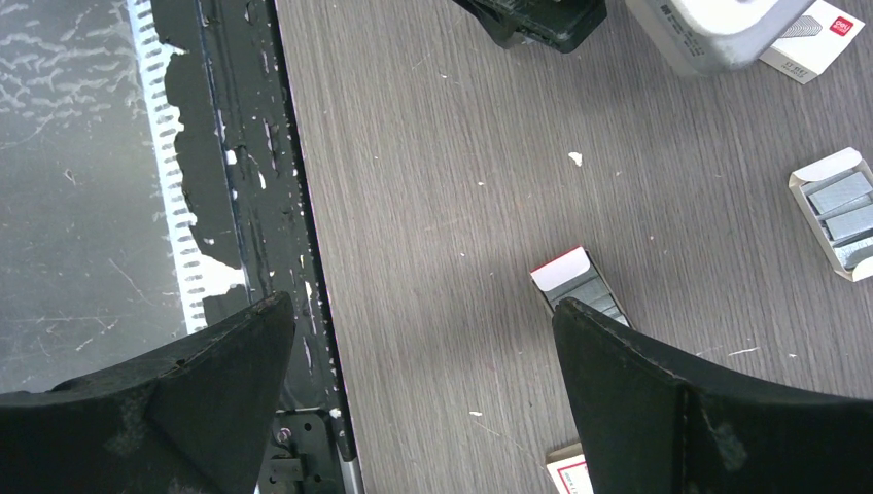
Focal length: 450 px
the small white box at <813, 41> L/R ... Right
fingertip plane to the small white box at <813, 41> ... 6.0 in
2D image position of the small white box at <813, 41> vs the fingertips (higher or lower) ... Higher
